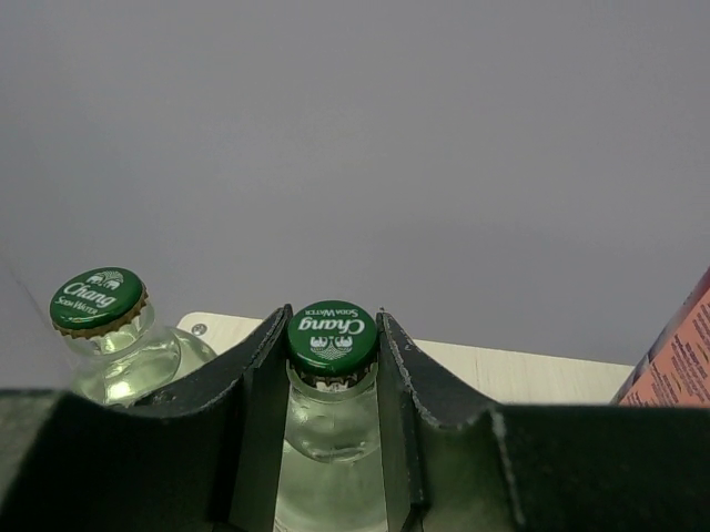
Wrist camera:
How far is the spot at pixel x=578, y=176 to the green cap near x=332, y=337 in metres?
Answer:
0.309
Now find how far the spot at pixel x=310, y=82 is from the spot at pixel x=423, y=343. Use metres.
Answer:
0.222
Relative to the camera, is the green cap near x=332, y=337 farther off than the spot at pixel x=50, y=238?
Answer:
no
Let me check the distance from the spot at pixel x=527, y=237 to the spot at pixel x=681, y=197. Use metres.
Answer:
0.120
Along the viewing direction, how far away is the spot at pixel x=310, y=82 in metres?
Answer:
0.336
